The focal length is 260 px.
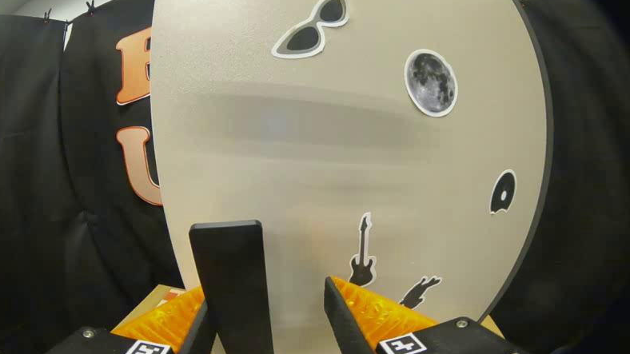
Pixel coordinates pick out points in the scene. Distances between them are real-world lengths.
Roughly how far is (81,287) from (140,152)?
662 mm

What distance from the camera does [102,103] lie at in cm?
64.7

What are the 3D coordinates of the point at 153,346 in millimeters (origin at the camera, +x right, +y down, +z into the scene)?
(-52, 70, 59)

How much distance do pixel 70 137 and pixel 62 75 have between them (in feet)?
1.078

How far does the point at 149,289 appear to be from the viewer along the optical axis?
803 mm

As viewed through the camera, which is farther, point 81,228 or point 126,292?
point 126,292

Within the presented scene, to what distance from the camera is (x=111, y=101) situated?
64.9 cm

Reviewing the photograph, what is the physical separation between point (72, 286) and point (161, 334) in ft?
3.377

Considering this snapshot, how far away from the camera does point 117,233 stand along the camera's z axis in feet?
2.423

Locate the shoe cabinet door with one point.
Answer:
(341, 148)

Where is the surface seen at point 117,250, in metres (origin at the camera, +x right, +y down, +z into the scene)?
(-0.727, 0.331, 0.747)

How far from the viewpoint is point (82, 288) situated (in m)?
0.598

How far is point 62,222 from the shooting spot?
0.589 metres

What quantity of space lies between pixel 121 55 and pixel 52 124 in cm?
40.5

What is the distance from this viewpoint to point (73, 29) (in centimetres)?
56.5

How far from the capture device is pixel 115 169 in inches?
27.46
